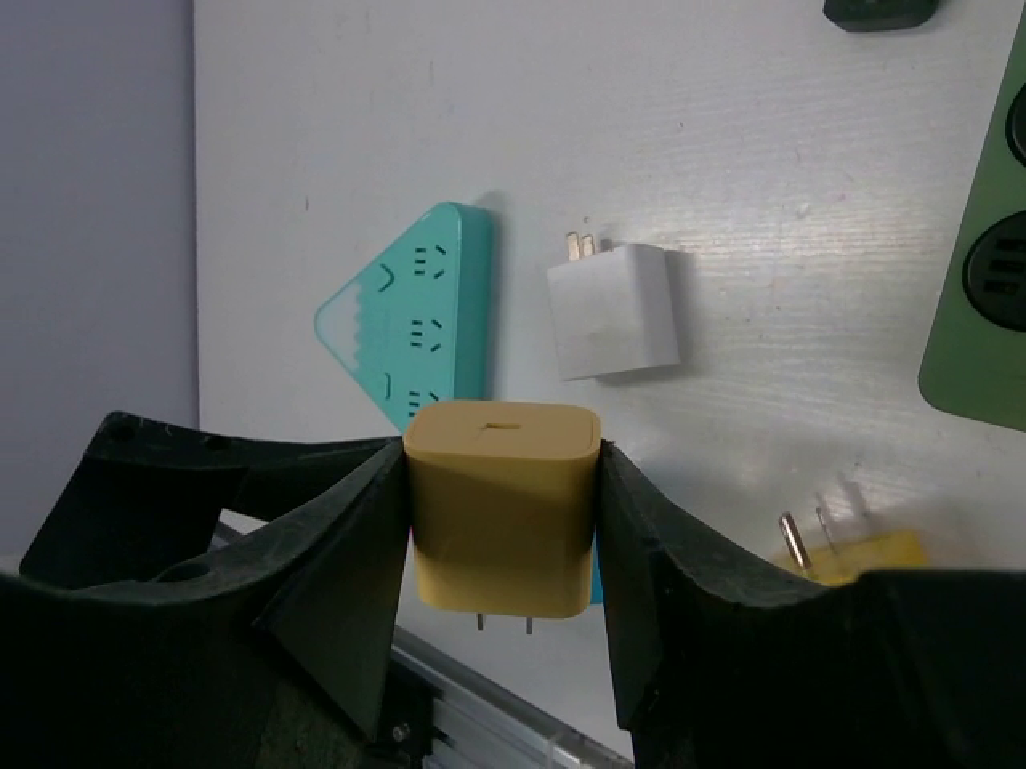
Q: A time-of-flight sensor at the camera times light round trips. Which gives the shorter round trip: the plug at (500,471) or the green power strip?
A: the plug
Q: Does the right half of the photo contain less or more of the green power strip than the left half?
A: more
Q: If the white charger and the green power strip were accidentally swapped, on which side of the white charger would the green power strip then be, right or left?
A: left
